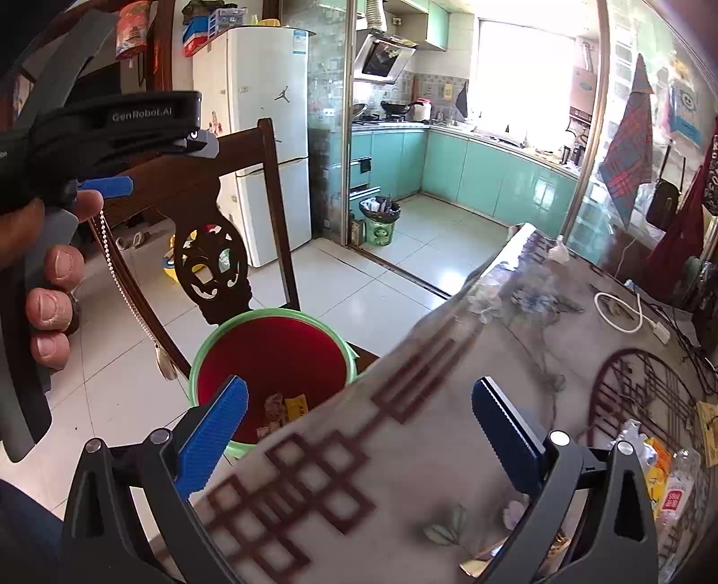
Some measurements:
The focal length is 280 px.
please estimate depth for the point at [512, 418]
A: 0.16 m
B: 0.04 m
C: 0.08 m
C
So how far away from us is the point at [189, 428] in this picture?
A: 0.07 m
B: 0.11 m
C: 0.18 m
A
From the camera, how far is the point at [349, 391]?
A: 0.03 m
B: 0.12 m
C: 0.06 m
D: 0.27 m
D
